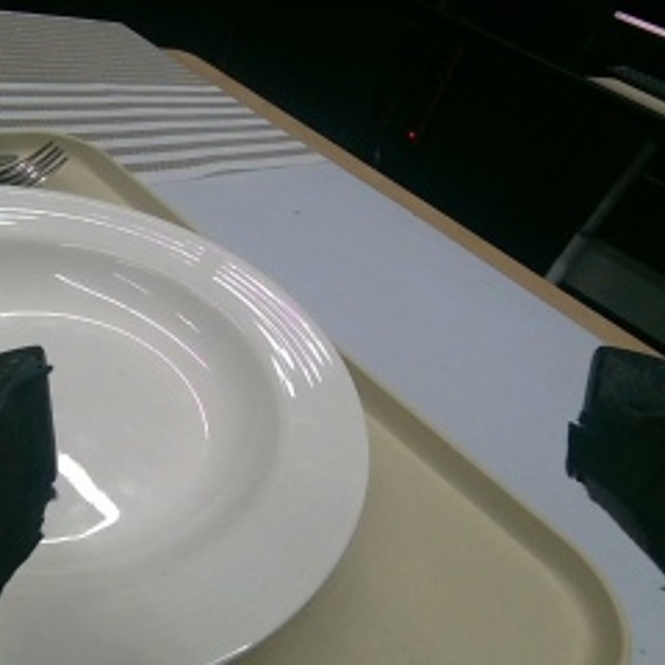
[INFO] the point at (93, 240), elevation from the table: 0.025 metres
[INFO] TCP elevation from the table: 0.096 metres
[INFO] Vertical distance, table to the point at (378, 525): 0.000 metres
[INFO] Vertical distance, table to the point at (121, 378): 0.000 metres
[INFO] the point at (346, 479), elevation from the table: 0.030 metres
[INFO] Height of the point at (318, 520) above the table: 0.029 metres
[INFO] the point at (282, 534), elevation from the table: 0.026 metres
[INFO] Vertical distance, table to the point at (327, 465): 0.029 metres
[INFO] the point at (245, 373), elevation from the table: 0.018 metres
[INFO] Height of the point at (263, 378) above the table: 0.023 metres
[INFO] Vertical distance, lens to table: 0.159 metres
